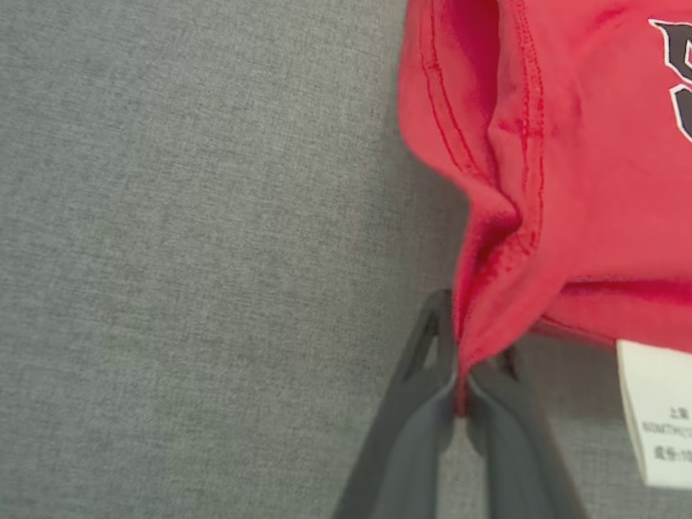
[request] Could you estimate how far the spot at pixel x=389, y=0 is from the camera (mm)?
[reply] 224 millimetres
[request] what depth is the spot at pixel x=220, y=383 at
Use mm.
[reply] 157 millimetres
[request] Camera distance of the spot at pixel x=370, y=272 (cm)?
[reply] 17.2 centimetres
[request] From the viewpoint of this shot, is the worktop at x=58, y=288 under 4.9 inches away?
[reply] nope
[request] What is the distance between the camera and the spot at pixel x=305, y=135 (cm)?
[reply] 18.9 centimetres
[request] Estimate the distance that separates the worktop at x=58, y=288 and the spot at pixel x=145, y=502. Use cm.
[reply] 6.8 centimetres
